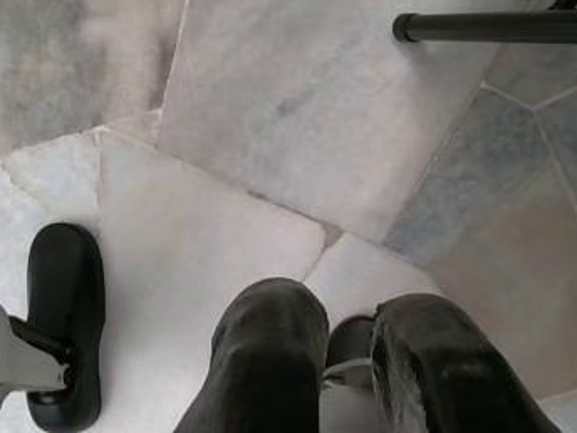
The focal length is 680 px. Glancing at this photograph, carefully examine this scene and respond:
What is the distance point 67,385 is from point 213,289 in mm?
160

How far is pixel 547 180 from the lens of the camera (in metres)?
0.623

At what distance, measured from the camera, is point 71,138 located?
0.653m

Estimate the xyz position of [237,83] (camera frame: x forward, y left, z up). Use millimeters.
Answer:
(646, 48, 124)

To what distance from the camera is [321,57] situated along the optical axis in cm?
64.3

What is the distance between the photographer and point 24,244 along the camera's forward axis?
667mm

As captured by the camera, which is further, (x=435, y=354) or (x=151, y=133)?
(x=151, y=133)

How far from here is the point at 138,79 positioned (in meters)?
0.651

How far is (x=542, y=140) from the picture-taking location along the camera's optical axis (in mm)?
625

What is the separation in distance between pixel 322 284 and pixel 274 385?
58.8cm

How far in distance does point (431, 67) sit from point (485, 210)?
0.141 m

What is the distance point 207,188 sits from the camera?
644 millimetres

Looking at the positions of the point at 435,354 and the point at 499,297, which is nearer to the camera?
the point at 435,354

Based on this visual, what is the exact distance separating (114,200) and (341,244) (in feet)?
0.730

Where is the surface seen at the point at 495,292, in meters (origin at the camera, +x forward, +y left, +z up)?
(0.622, -0.193, -0.072)

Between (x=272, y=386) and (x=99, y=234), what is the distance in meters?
0.629

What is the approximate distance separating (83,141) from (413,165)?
0.313 m

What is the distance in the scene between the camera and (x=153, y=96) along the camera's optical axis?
2.131ft

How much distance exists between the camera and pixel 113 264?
0.665 metres

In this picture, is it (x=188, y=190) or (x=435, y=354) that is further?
(x=188, y=190)

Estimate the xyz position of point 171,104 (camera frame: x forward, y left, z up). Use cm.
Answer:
(64.7, 11.0, 10.3)
